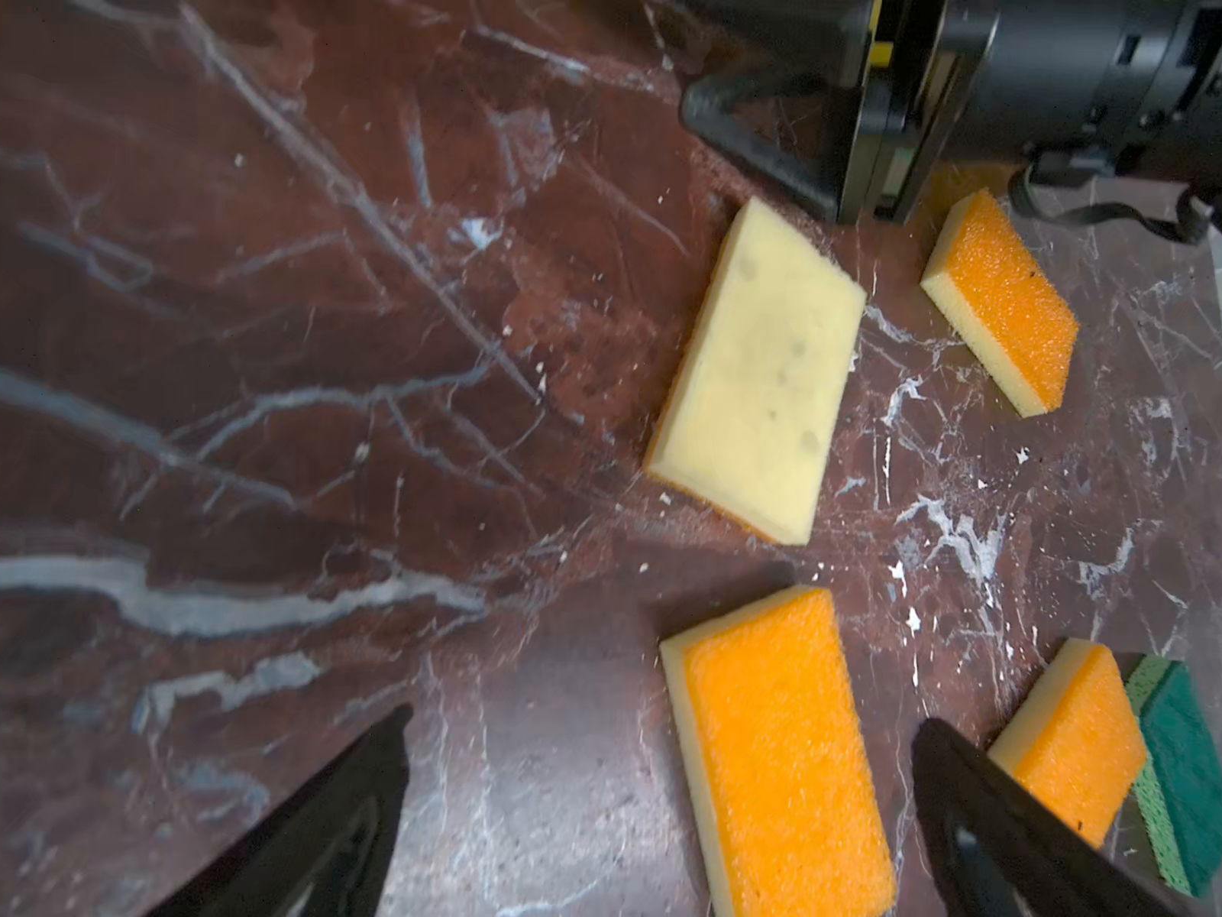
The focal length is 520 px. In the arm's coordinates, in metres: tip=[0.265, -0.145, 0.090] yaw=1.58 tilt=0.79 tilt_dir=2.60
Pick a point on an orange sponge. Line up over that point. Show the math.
Orange sponge: at (778, 753)
Where the gripper would land: (531, 671)
Offset right in the picture ≈ 0.085 m
Offset up in the picture ≈ -0.031 m
Picture right, in the arm's axes = (cos(yaw), sin(yaw)) = (cos(1.58), sin(1.58)) = (-0.009, 1.000)
Picture up, in the arm's axes = (-sin(yaw), cos(yaw)) = (-1.000, -0.009)
Move = offset right * picture right + offset up * picture up = 0.085 * (-0.009, 1.000) + (-0.031) * (-1.000, -0.009) = (0.030, 0.085) m
New position = tip + move = (0.265, -0.145) + (0.030, 0.085) = (0.295, -0.060) m
Distance to move = sqrt(0.030^2 + 0.085^2) = 0.090 m
Already lined up (within 0.02 m)? 0.090 >= 0.02, so no
